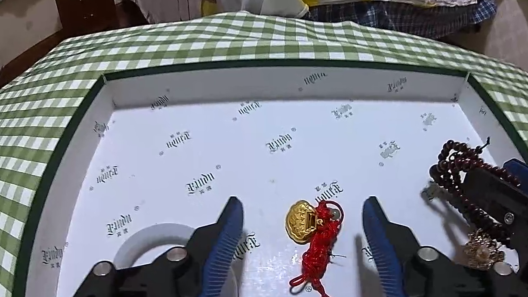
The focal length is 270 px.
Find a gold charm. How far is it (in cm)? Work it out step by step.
Position in the image: (302, 219)
Opposite edges: (287, 212), (315, 230)
Size in the image = √((315 - 287)² + (230 - 212)²) = 33 px
Actual size ≈ 1.7 cm
Distance = focal length · actual size / size in the image = 270 · 1.7 / 33 = 13.9 cm
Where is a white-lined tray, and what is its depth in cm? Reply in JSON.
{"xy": [161, 147], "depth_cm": 16.1}
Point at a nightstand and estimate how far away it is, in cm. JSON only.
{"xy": [91, 15], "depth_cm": 123.8}
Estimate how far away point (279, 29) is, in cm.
31.6
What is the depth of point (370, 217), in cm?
10.5
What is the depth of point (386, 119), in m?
0.199
